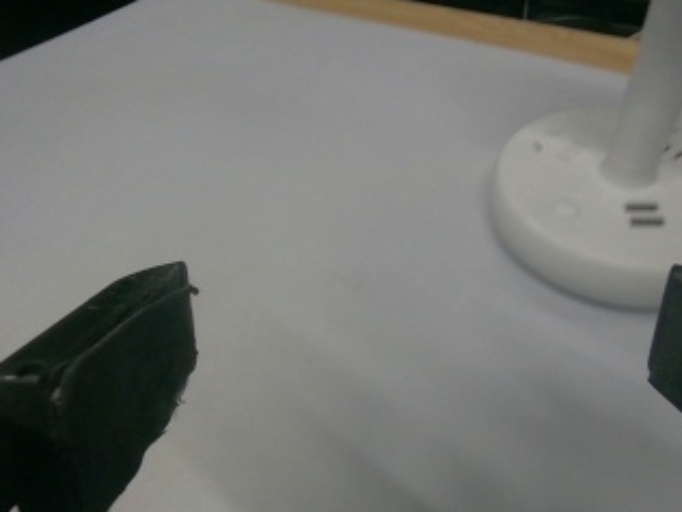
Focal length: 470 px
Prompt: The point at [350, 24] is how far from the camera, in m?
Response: 0.422m from the camera.

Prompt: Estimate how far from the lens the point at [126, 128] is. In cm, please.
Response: 35.0cm, roughly.

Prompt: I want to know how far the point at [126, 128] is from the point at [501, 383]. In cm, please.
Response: ~31.2cm

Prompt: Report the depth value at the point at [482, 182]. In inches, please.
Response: Approximately 10.1in.

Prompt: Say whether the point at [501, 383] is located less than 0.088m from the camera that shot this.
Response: No

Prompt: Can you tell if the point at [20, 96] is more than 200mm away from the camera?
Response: Yes

